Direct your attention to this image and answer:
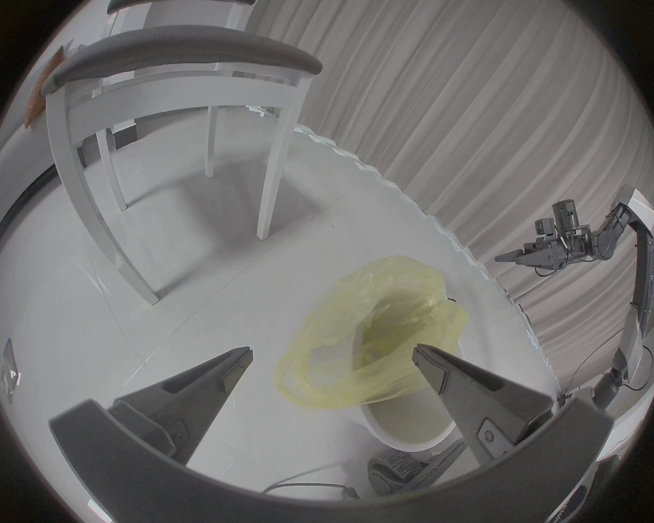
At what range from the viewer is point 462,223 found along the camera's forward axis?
1.091 meters

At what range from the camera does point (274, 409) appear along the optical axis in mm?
281

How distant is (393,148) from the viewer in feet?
3.461

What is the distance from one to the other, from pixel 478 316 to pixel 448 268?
320 mm

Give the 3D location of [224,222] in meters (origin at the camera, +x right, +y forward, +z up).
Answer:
(-0.309, 0.479, 0.120)

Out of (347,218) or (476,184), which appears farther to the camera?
(476,184)

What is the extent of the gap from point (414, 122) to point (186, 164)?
4.247ft

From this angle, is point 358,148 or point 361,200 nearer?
point 361,200

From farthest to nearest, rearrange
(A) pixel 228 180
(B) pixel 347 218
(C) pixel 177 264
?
(B) pixel 347 218 > (A) pixel 228 180 > (C) pixel 177 264

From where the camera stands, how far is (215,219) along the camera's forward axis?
0.473 m

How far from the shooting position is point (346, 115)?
1.051 m

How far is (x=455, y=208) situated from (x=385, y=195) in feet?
1.775

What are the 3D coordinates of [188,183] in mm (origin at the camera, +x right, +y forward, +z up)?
(-503, 502, 289)

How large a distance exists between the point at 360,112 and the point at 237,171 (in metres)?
0.965

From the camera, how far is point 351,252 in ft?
2.042

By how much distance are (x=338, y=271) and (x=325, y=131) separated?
48.38 inches

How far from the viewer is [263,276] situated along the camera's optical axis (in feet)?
1.450

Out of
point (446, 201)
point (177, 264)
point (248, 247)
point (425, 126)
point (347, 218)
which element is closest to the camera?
point (177, 264)

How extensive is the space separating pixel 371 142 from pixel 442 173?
53.9cm

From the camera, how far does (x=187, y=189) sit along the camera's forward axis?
48.5 cm

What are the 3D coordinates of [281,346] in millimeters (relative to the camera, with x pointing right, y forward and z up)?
(-100, 365, -187)

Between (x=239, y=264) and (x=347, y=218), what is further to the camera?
(x=347, y=218)

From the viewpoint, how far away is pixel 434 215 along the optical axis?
1200mm
